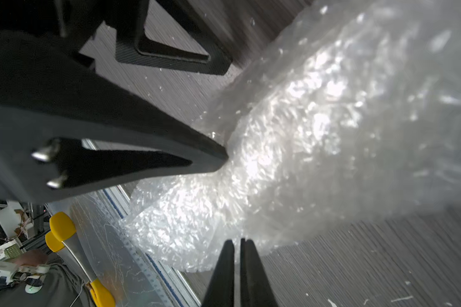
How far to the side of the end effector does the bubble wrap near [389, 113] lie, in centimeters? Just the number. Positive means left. -4.0
